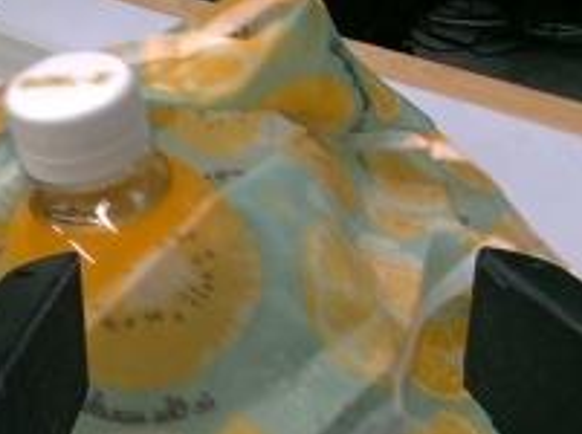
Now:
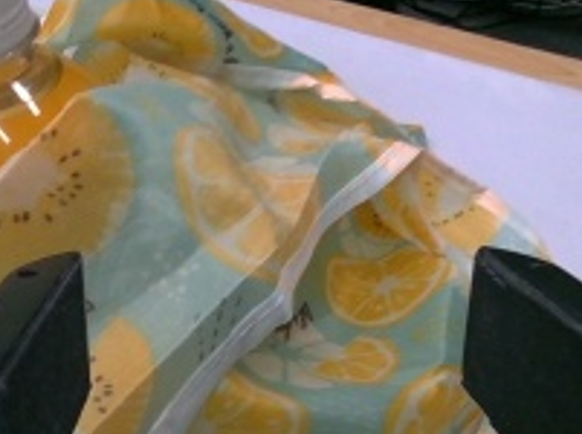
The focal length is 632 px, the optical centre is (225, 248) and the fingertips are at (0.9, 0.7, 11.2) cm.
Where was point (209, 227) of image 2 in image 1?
[332, 331]
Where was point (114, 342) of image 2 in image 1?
out of view
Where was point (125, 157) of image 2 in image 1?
[254, 258]
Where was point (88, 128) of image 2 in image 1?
[221, 230]
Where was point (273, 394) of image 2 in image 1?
out of view
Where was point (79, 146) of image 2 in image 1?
[211, 247]
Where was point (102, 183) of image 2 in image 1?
[231, 283]
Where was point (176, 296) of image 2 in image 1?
[297, 398]
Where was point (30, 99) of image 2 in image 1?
[145, 207]
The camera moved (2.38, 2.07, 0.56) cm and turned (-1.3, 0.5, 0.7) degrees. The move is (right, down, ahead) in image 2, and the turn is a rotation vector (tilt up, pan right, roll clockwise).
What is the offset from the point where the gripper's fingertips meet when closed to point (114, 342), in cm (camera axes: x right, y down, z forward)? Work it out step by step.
Same point in image 1: out of view, so can't triangulate
Depth by eye ≈ 13.7 cm
Right of the camera = (x − centre x) × depth / focal length = (114 − 225) × 13.7 / 632 = -2.4 cm
Down from the camera = (y − centre y) × depth / focal length = (342 − 248) × 13.7 / 632 = 2.0 cm
Offset = (right, down, depth) − fingertips = (-2.4, 2.0, 13.7) − (0.9, 0.7, 11.2) = (-3.3, 1.3, 2.5) cm
Is that point where the fingertips would close? no
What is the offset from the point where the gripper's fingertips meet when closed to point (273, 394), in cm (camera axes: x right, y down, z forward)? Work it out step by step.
Same point in image 1: out of view, so can't triangulate
Depth by eye ≈ 15.2 cm
Right of the camera = (x − centre x) × depth / focal length = (273 − 225) × 15.2 / 632 = 1.2 cm
Down from the camera = (y − centre y) × depth / focal length = (394 − 248) × 15.2 / 632 = 3.5 cm
Offset = (right, down, depth) − fingertips = (1.2, 3.5, 15.2) − (0.9, 0.7, 11.2) = (0.3, 2.8, 4.0) cm
Is that point where the fingertips would close? no
